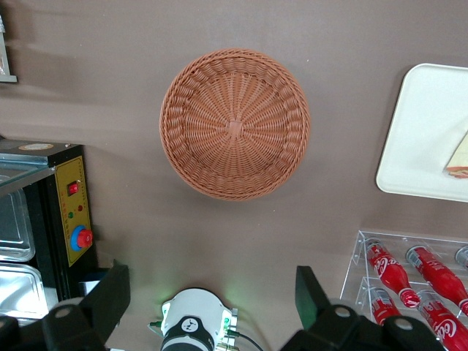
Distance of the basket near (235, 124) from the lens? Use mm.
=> 595 mm or so.
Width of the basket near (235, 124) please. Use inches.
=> I'd put it at 11.5 in.
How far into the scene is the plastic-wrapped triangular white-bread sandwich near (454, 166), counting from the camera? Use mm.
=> Somewhere near 605 mm.
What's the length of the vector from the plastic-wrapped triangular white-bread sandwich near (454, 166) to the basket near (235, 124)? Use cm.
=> Roughly 47.9 cm in a straight line.
